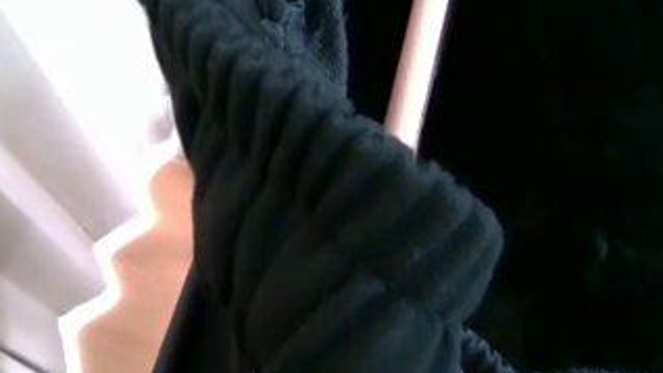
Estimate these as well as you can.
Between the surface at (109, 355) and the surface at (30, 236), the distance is 14 inches.
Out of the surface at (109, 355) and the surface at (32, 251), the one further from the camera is the surface at (109, 355).
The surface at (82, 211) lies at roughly 46 inches from the camera.
